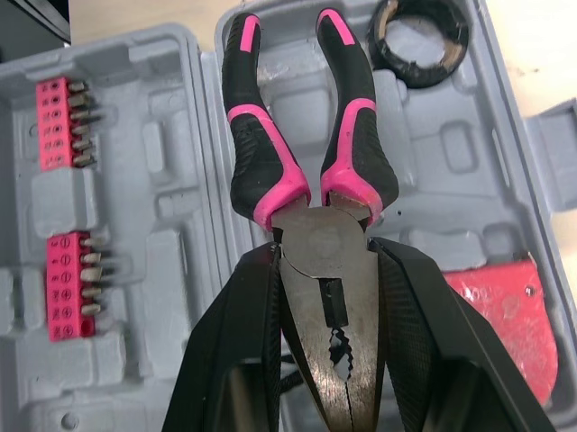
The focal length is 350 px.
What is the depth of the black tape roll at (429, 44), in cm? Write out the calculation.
Physical size ≈ 4.4 cm
Edges: (369, 44), (467, 44)
Size in the image = 467 - 369 = 98 px
Distance = focal length × physical size / size in the image = 350 × 4.4 / 98 = 15.7 cm
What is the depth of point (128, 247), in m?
0.17
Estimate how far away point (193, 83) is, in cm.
16.5
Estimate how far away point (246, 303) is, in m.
0.07
